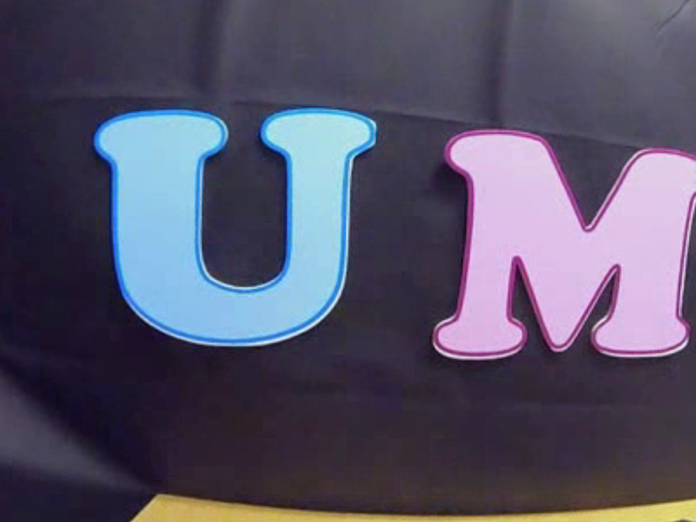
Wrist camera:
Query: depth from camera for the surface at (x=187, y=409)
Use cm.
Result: Depth: 72.4cm.
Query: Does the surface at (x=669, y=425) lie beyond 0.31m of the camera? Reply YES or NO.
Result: YES
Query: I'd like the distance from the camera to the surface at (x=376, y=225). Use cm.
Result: Around 65.1cm.
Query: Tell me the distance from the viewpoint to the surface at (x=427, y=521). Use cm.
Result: I'd estimate 74.3cm.
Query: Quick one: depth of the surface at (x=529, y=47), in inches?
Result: The depth is 24.6in.
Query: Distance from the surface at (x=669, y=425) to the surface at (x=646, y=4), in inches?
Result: Looks like 26.8in.
